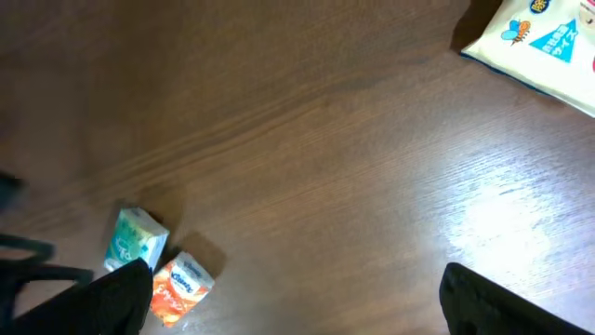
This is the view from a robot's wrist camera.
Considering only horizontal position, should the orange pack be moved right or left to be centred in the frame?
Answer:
right
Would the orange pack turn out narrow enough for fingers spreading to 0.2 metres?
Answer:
yes
